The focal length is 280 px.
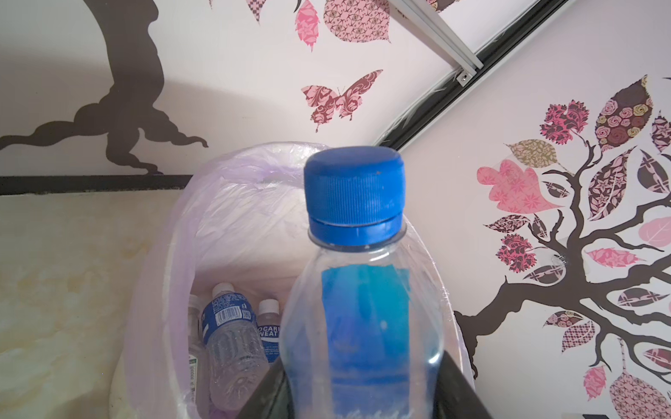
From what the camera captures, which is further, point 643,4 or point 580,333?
point 580,333

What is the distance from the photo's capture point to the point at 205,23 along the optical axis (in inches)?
13.76

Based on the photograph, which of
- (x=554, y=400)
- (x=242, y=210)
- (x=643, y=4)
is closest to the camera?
(x=242, y=210)

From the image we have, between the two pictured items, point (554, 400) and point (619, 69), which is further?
point (554, 400)

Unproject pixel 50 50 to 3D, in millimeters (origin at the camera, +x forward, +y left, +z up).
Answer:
(308, 282, 148)

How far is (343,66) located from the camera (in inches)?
20.51

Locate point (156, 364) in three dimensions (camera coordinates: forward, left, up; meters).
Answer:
(0.132, 0.078, -0.064)

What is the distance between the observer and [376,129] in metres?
0.812

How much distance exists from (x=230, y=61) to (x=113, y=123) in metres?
0.173

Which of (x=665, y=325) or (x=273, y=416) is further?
(x=665, y=325)

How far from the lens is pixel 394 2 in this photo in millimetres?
381

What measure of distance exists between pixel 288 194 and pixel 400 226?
0.236 meters

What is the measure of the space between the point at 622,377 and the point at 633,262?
23.2 centimetres

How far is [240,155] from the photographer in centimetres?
20.8

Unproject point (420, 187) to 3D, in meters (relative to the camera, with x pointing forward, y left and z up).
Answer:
(0.831, -0.257, 0.063)

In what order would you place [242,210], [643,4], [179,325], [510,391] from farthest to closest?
[510,391], [643,4], [242,210], [179,325]

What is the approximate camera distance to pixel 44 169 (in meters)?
0.404

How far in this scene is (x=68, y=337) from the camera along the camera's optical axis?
33.3 centimetres

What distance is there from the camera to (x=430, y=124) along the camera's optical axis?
0.791 metres

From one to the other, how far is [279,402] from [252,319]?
0.323m

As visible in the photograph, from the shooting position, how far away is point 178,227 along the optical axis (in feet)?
0.503

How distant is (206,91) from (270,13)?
0.142m

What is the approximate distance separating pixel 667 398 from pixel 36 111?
1089 millimetres
